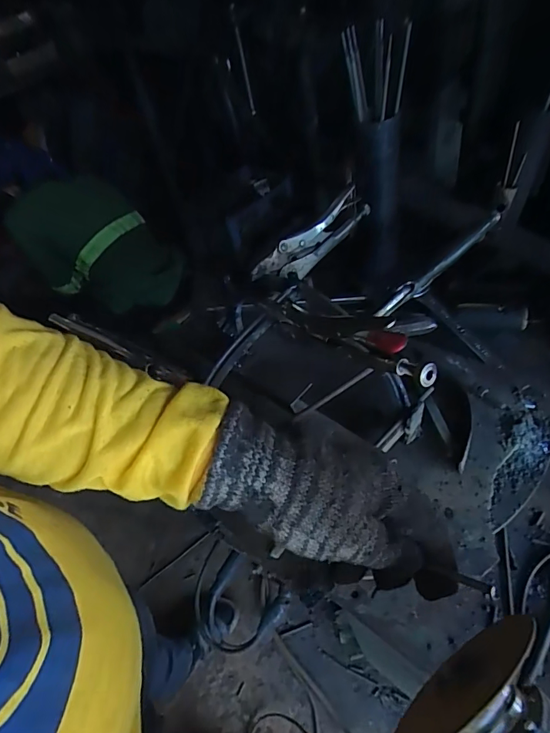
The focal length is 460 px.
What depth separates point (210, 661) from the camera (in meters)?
1.08

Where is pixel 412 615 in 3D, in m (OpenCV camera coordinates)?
(0.185, 0.337, 0.619)

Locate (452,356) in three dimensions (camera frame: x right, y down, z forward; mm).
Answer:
(191, -10, 494)

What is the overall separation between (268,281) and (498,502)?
290mm

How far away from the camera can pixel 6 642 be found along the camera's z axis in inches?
8.50

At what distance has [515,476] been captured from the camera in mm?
413

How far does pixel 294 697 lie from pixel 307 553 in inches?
37.58

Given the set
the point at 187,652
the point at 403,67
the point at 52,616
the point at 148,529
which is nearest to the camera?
the point at 52,616

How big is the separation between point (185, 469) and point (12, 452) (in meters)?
0.10

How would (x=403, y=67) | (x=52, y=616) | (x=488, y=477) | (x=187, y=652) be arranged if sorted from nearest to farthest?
(x=52, y=616) → (x=488, y=477) → (x=403, y=67) → (x=187, y=652)

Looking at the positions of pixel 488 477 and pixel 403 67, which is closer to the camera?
pixel 488 477

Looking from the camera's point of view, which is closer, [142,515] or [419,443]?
[419,443]

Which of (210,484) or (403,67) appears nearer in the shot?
(210,484)

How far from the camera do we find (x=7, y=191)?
147.6 centimetres

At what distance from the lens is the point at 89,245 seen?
141.6 cm

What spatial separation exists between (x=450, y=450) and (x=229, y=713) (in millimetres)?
946

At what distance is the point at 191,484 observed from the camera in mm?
274

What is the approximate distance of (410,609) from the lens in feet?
2.05

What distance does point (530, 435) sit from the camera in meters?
0.42

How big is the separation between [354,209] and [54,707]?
488 millimetres

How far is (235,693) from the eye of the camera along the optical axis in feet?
3.38

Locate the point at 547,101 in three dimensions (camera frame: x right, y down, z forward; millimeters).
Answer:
(312, -302, 523)

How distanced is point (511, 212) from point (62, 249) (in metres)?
1.33
